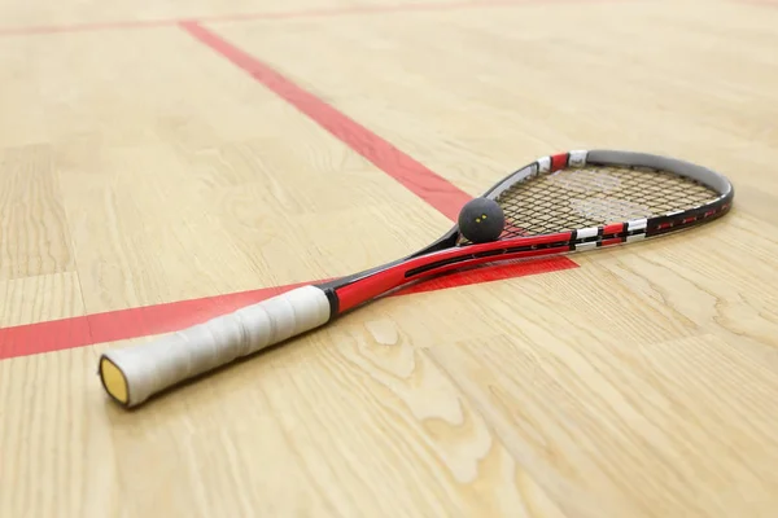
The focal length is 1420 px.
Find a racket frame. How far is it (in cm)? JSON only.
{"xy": [393, 275], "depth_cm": 115.8}
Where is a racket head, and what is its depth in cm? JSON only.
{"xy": [608, 194], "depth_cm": 141.3}
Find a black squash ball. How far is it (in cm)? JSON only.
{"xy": [481, 220], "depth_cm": 120.4}
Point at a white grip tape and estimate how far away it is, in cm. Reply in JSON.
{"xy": [218, 341], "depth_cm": 103.5}
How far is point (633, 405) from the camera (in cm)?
103.3
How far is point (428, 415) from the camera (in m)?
1.024
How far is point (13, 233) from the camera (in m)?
1.338
